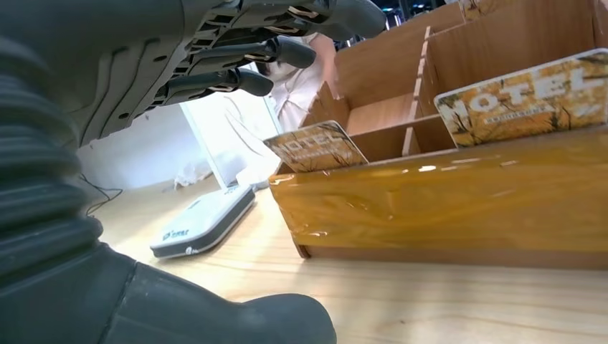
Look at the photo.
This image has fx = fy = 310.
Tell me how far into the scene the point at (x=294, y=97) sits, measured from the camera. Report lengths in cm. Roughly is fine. 101
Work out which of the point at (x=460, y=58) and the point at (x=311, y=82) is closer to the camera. point at (x=460, y=58)
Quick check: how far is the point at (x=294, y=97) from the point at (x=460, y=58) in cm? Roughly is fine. 81
